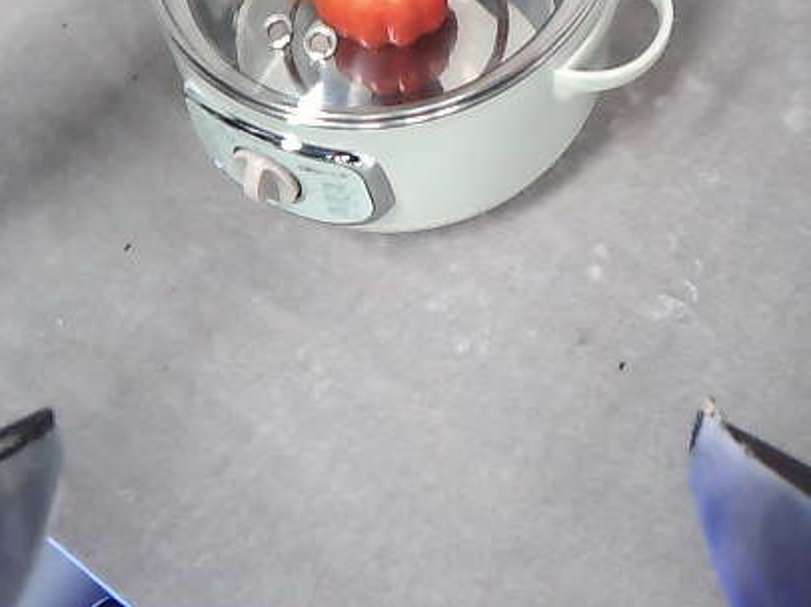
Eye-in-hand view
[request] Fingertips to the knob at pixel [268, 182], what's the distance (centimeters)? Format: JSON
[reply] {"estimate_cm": 33.6}
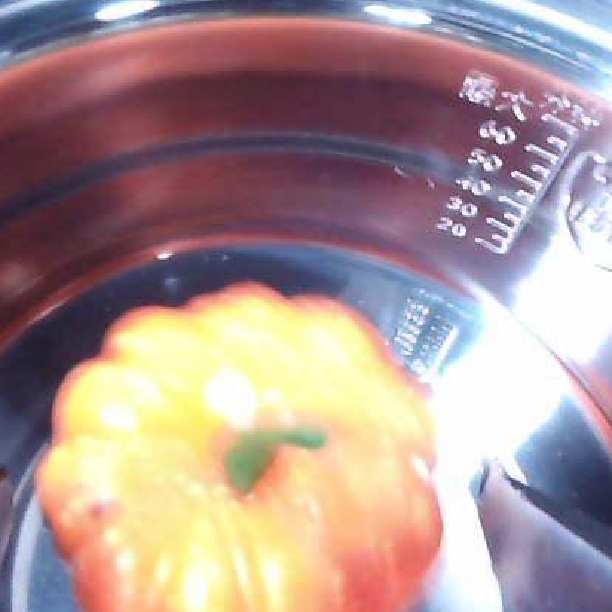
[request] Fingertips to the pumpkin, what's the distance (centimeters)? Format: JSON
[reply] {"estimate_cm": 2.0}
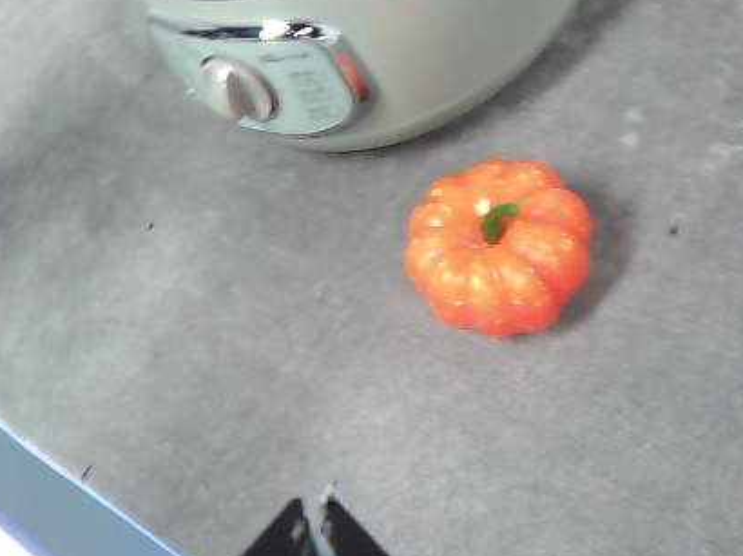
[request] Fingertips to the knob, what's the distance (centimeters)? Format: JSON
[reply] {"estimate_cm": 30.7}
